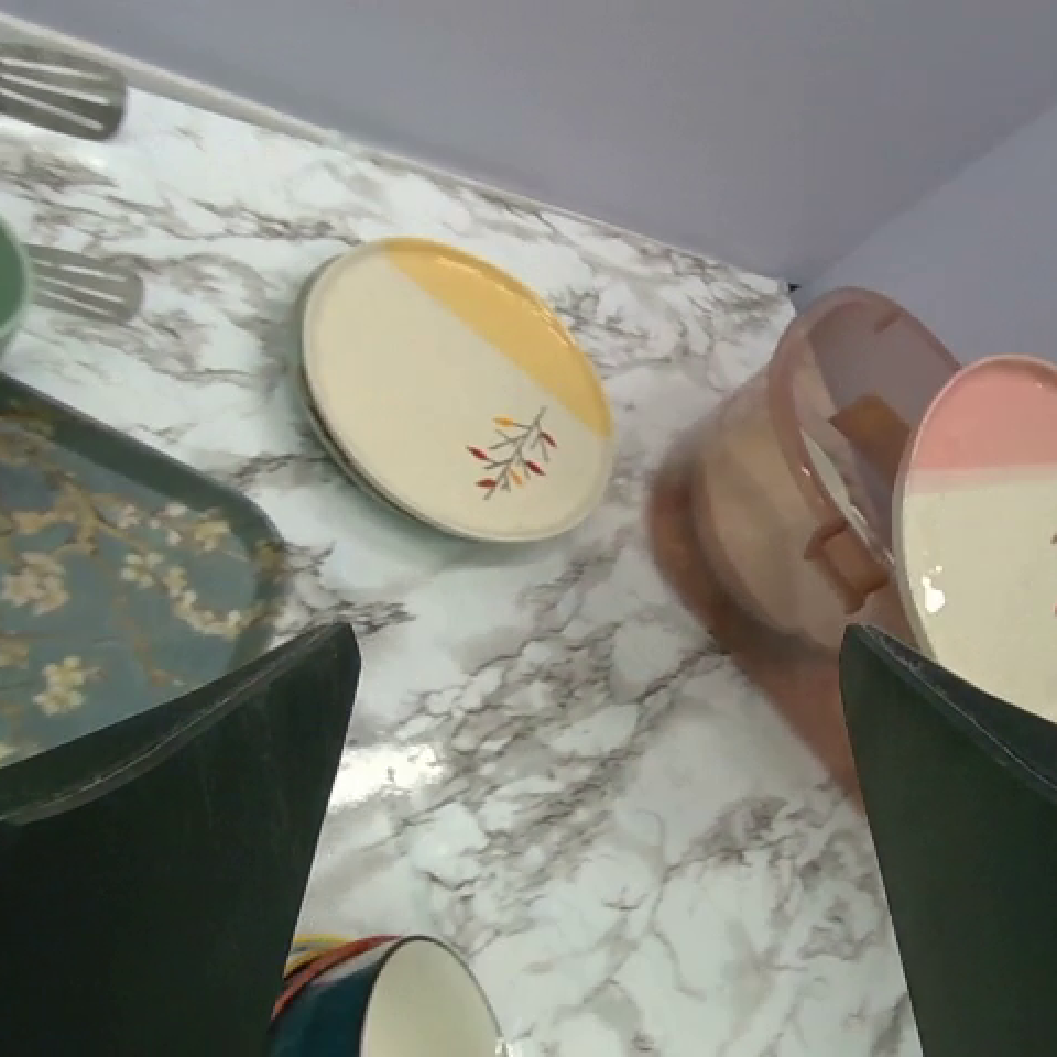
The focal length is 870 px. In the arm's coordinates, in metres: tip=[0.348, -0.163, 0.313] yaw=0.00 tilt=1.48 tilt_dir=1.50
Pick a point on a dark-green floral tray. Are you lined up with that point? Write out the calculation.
Dark-green floral tray: pixel (102, 582)
Where the gripper would land if it went straight down: (136, 895)
Error right in the image: about -0.051 m
Error up in the image: about 0.120 m
Image right, in the arm's axes = (cos(yaw), sin(yaw)) = (cos(0.00), sin(0.00)) = (1.000, 0.000)
Image up, in the arm's axes = (-sin(yaw), cos(yaw)) = (0.000, 1.000)
Move = error right * image right + error up * image up = -0.051 * (1.000, 0.000) + 0.120 * (0.000, 1.000) = (-0.051, 0.120) m
New position = tip + move = (0.348, -0.163) + (-0.051, 0.120) = (0.297, -0.043) m
Distance to move = sqrt((-0.051)^2 + 0.120^2) = 0.130 m
Lined up (within 0.02 m)? 0.130 >= 0.02, so no
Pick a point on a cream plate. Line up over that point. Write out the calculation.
Cream plate: pixel (454, 390)
Where the gripper would land if it went straight down: (136, 895)
Error right in the image: about 0.083 m
Error up in the image: about 0.289 m
Image right, in the arm's axes = (cos(yaw), sin(yaw)) = (cos(0.00), sin(0.00)) = (1.000, 0.000)
Image up, in the arm's axes = (-sin(yaw), cos(yaw)) = (0.000, 1.000)
Move = error right * image right + error up * image up = 0.083 * (1.000, 0.000) + 0.289 * (0.000, 1.000) = (0.083, 0.289) m
New position = tip + move = (0.348, -0.163) + (0.083, 0.289) = (0.431, 0.126) m
Distance to move = sqrt(0.083^2 + 0.289^2) = 0.301 m
Lined up before the move (within 0.02 m)? 0.301 >= 0.02, so no
